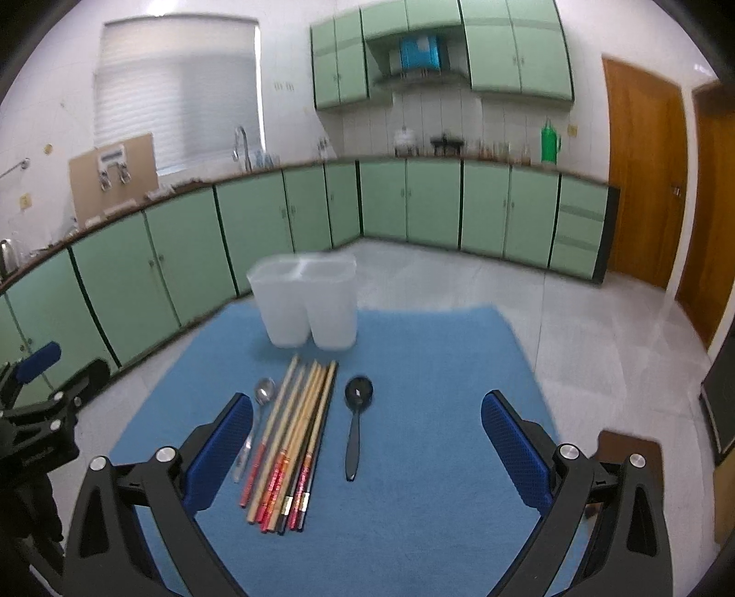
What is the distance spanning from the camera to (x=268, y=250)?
1.72m

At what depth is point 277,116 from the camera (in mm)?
1966

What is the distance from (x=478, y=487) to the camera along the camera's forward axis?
0.21m

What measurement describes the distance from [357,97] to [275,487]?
9.035 ft

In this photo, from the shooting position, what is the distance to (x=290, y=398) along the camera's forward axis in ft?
1.08

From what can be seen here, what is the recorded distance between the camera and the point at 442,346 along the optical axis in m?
0.41

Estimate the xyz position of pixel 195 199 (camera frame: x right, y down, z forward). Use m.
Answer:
(-0.912, -0.605, 1.208)

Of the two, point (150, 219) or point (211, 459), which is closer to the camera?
point (211, 459)

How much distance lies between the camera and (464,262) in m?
2.02

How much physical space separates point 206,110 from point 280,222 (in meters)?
1.14

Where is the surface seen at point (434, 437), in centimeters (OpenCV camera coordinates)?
(7.1, 13.2, 27.4)

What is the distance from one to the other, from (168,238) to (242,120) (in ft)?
4.29

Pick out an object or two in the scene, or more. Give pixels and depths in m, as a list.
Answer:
- blue mat [437,368]: 0.367 m
- silver spoon [263,395]: 0.329 m
- black spoon [356,416]: 0.303 m
- chopsticks [294,436]: 0.279 m
- holder [306,303]: 0.383 m

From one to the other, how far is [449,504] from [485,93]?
242.9cm

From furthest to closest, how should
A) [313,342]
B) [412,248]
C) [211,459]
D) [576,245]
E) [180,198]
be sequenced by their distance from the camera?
1. [412,248]
2. [576,245]
3. [180,198]
4. [313,342]
5. [211,459]

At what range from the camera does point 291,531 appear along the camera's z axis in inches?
7.43

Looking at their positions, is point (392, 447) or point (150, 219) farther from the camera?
point (150, 219)

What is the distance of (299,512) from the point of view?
0.20 meters
